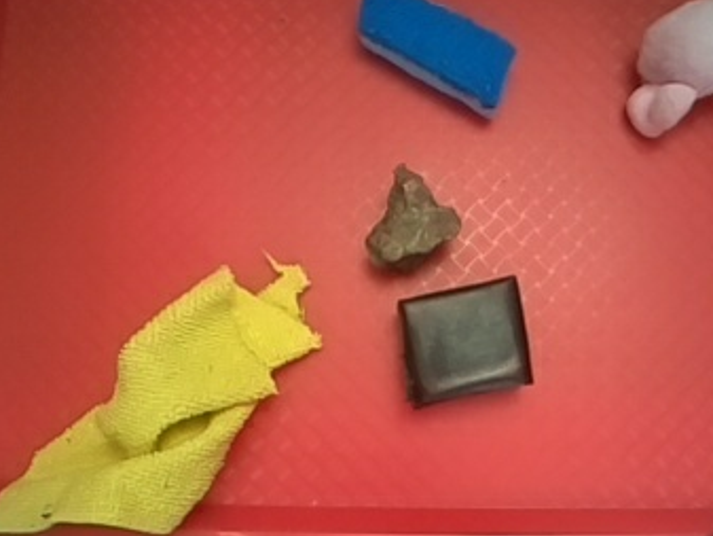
**Out of the yellow cloth at pixel (172, 405) and point (138, 47), which one is the farther away?**
Point (138, 47)

**Depth of the brown rock at pixel (409, 221) from the viewer?**
Approx. 28.4 centimeters

**How far apart are the brown rock at pixel (409, 221) and the yellow cloth at pixel (172, 405) in real space, point to point?**
Approx. 11.9 centimeters

**Estimate depth: point (77, 511).**
Approx. 26.8 centimeters

**Is the black block at pixel (466, 340) nearer than 50 centimeters to the camera or not? True or false?**
True

